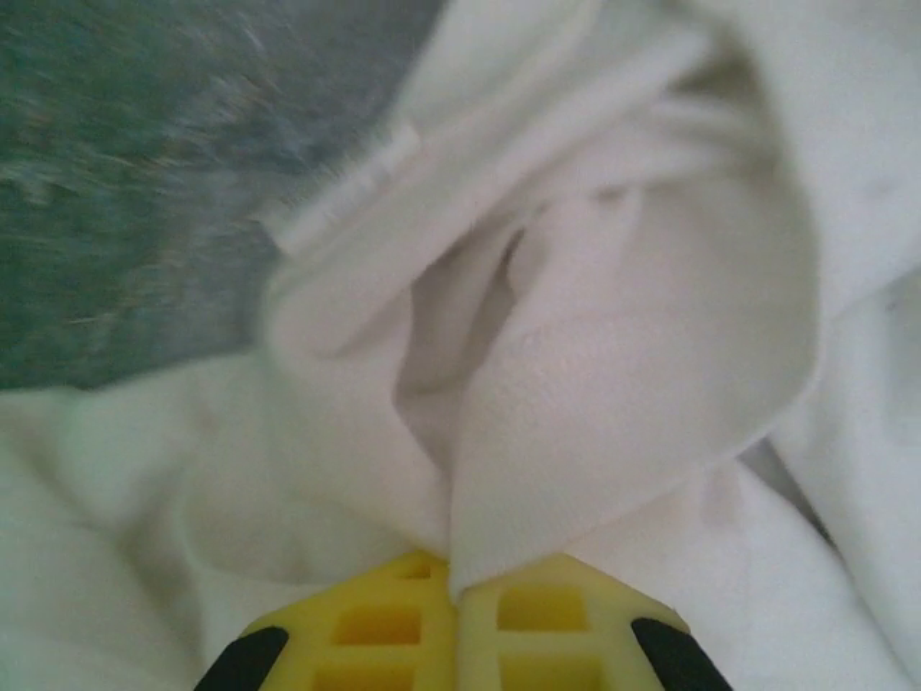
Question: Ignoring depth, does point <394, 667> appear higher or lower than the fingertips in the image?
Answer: Point <394, 667> is lower in the image.

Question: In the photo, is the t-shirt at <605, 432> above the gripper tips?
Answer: Yes.

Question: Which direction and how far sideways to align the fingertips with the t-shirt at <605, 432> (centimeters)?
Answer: The arm's lateral step to align the jaws with the t-shirt at <605, 432> is 2.6 cm to the right.

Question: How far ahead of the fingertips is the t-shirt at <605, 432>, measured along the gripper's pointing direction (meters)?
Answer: Measured along the approach axis, the fingertips are short of the t-shirt at <605, 432> by 0.015 m.

